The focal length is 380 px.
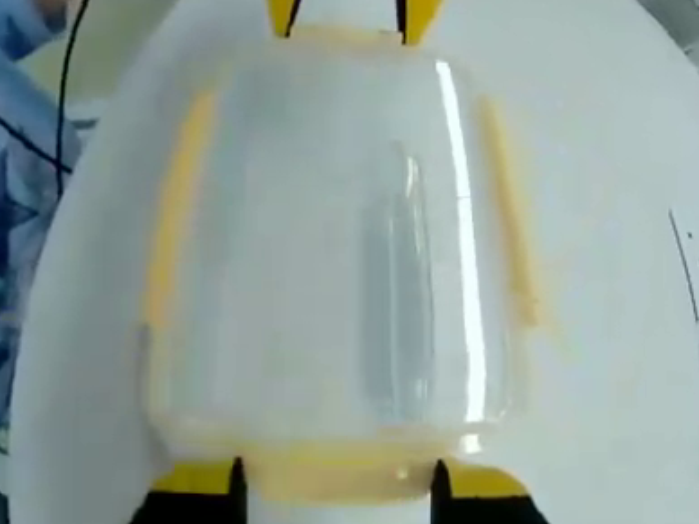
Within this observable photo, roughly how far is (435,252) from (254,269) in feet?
0.328

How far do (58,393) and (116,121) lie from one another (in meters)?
0.211

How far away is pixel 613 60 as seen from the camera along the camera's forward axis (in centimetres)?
44.0

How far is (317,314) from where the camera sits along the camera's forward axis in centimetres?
18.5

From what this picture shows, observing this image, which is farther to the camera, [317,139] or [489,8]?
[489,8]

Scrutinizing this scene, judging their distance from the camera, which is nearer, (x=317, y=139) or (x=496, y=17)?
(x=317, y=139)

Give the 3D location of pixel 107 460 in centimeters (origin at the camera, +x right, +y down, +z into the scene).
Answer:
(-13.5, 10.7, 15.7)

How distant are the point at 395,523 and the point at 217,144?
0.818 feet

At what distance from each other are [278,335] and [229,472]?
0.309ft

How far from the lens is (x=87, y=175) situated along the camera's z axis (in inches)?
8.94

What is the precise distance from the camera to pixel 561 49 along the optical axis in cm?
40.1

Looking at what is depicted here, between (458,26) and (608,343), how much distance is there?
36.9 cm

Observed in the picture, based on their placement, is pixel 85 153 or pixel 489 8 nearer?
pixel 85 153

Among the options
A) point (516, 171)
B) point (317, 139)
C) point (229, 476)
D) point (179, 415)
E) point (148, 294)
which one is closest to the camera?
point (229, 476)

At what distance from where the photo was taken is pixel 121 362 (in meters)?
0.181

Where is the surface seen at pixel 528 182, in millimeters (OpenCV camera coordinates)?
(142, -65, 274)

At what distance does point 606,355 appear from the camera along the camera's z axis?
22.3cm

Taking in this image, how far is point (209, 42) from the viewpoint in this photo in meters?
0.302

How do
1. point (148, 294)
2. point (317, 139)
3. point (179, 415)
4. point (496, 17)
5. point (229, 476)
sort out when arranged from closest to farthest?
1. point (229, 476)
2. point (179, 415)
3. point (148, 294)
4. point (317, 139)
5. point (496, 17)

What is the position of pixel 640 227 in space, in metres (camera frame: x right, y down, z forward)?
(0.277, -0.040, 0.283)

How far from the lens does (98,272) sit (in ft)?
0.656

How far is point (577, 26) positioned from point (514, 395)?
0.629m

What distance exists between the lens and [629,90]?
40.3 centimetres
